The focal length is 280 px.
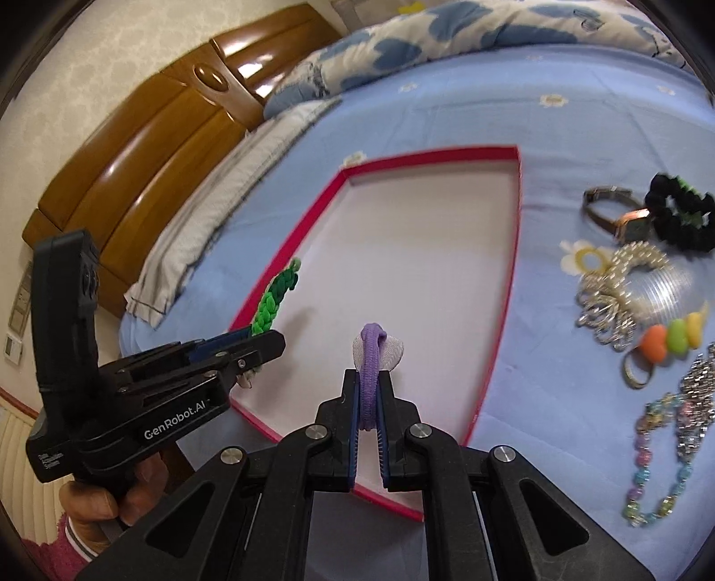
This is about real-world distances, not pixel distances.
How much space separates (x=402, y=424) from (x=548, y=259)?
0.495 ft

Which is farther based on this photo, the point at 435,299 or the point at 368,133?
the point at 368,133

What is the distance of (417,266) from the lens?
8.09 inches

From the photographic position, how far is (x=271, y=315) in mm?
177

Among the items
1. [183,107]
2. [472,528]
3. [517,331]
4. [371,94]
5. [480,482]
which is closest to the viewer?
[472,528]

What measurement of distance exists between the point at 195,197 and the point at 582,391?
0.875 meters

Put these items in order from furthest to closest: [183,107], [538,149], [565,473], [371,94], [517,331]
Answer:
[183,107]
[371,94]
[538,149]
[517,331]
[565,473]

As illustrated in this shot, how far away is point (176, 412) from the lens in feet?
0.288

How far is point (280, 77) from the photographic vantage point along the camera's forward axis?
2.812 feet

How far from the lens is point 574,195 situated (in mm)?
165

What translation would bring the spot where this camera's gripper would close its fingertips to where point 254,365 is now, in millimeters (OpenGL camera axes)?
(-66, 1, -24)

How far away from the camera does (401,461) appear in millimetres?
67

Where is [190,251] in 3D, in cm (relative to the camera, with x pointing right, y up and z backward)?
(-33.9, 10.8, -45.5)

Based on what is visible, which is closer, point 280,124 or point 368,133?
point 368,133

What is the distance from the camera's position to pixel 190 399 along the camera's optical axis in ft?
0.314

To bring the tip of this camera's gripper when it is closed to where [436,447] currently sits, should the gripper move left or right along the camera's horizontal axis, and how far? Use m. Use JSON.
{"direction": "right", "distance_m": 0.019}

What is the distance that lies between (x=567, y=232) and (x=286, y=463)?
217 millimetres

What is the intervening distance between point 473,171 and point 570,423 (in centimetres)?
23.4

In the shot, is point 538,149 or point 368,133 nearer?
point 538,149

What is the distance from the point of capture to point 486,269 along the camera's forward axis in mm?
174

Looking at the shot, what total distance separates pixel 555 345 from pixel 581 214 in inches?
4.55

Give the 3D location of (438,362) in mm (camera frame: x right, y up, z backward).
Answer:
(45, -33, -157)

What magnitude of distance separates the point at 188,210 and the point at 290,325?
0.626 metres

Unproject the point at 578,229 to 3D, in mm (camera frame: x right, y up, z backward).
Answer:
(159, 58, -152)

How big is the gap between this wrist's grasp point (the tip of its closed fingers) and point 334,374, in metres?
0.063

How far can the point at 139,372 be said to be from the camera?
126 mm

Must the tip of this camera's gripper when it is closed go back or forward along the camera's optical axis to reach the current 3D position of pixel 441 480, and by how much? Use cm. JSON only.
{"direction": "back", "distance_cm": 7.5}
